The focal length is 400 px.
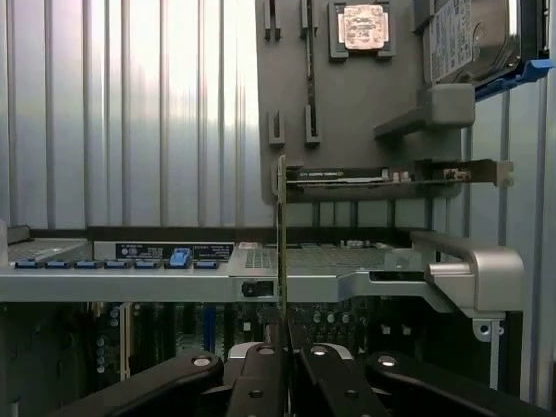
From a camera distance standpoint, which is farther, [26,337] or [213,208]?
[213,208]

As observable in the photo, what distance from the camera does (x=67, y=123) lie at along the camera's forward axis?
398 millimetres

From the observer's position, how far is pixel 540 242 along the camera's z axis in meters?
0.43

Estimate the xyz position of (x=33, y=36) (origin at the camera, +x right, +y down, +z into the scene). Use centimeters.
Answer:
(-25.4, -17.9, 39.3)

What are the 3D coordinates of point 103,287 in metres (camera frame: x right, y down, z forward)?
(-0.109, 0.049, 0.242)

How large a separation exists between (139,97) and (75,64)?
0.247 feet

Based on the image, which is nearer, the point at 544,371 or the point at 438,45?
the point at 438,45

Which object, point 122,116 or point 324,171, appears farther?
point 122,116

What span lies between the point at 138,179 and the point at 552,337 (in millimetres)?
477

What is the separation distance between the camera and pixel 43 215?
1.309 feet

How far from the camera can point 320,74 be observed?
39.6cm

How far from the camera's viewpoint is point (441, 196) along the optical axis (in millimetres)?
419

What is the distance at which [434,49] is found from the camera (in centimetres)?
36.7

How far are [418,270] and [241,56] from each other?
0.900ft

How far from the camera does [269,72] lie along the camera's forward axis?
1.292ft

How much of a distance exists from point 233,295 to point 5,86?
0.35 meters

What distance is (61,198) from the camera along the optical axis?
1.312 feet
